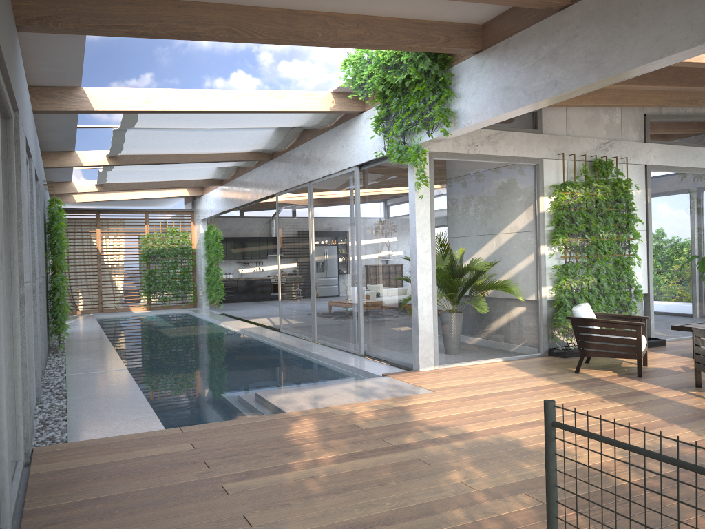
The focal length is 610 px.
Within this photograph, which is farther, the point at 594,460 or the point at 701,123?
the point at 701,123

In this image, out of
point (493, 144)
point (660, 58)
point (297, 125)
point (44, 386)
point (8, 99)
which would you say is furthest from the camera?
point (297, 125)

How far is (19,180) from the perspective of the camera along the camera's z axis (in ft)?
14.1

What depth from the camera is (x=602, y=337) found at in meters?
6.79

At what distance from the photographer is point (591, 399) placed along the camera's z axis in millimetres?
5693

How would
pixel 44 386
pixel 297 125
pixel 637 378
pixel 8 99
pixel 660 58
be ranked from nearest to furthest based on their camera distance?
pixel 8 99
pixel 660 58
pixel 637 378
pixel 44 386
pixel 297 125

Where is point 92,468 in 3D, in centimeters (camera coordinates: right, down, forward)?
(-175, 137, 411)

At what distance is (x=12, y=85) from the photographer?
3.79 m

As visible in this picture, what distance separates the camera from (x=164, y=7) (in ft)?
15.7

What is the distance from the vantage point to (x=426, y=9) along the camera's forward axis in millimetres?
5565

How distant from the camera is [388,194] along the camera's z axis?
26.6 feet

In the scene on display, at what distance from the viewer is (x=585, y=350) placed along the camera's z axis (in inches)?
271

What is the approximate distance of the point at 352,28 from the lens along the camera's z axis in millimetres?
5492

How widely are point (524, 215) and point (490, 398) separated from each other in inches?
124

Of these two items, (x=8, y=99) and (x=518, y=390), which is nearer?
(x=8, y=99)

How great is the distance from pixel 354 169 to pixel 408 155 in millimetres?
1783

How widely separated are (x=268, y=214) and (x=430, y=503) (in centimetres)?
1960

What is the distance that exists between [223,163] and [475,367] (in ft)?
25.4

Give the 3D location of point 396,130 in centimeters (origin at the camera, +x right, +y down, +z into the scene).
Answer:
(53, -160, 729)

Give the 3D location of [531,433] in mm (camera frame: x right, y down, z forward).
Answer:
(1365, 1287, 4648)

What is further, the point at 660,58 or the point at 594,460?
the point at 660,58

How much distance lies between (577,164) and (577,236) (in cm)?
104

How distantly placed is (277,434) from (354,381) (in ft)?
6.91
